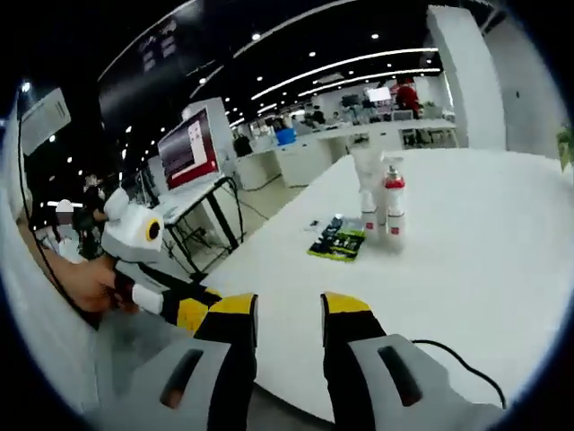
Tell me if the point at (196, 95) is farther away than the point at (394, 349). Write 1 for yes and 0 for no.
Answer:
1
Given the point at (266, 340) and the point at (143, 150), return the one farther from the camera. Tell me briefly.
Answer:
The point at (143, 150), I'd say.
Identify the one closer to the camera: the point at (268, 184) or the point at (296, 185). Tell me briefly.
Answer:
The point at (296, 185) sits closer.
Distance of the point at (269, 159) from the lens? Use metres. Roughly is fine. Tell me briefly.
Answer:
Approximately 3.8 meters.
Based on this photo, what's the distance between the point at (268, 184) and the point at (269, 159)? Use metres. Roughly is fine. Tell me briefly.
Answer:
Looks like 0.5 meters.
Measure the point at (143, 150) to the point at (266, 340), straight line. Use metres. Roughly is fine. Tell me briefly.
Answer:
5.5 meters or so.
